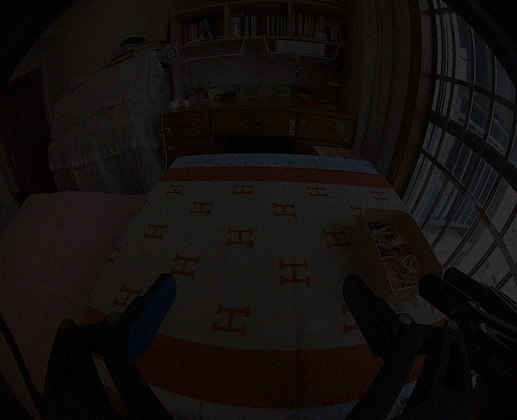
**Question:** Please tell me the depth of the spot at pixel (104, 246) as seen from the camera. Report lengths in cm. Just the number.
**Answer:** 49.3

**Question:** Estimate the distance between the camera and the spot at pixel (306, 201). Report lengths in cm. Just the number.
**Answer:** 41.8

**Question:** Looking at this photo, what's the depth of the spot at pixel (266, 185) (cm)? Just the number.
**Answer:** 46.5

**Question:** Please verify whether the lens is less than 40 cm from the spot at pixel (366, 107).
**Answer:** Nope

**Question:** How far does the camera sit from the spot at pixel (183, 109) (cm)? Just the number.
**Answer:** 101.3

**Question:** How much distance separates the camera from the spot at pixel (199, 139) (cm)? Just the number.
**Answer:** 109.8

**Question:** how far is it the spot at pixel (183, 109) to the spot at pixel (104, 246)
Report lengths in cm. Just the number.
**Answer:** 91.3

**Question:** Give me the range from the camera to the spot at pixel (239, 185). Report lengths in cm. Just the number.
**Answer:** 47.0

